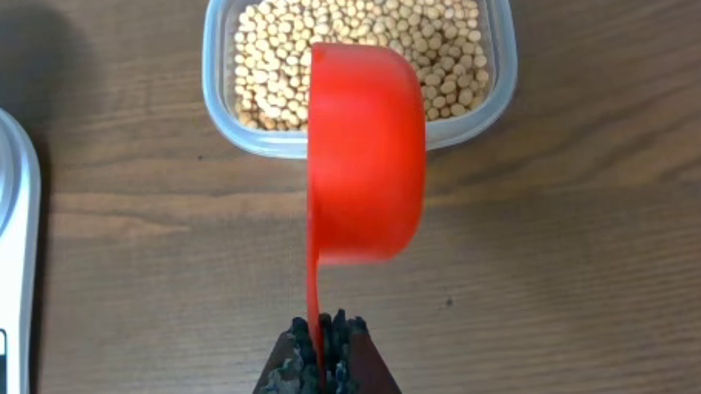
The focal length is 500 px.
- The point at <88, 180> closer than 560 mm to the lens?
- Yes.
- The point at <678, 323>: less than 200 mm from camera?
- No.
- Please tell me the depth of the point at <221, 359> as seen from the camera.
- ~291 mm.
- Length of the straight line joining the point at <221, 359> and the point at <678, 323>?
- ~254 mm.
